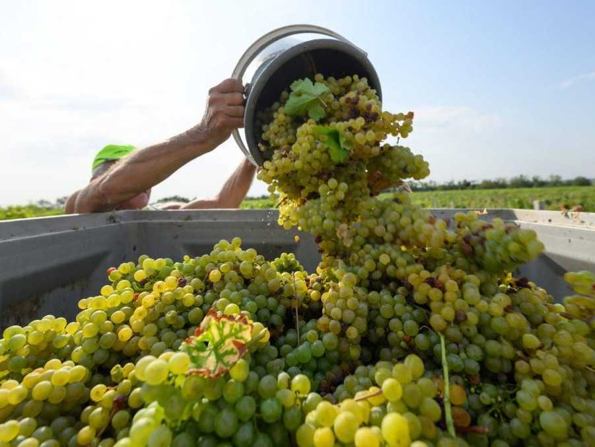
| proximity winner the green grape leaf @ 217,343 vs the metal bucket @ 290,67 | the green grape leaf |
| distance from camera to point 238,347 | 37.9 centimeters |
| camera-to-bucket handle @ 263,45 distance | 86.5 centimeters |
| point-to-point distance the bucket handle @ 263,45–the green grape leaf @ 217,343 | 68.6 centimeters |
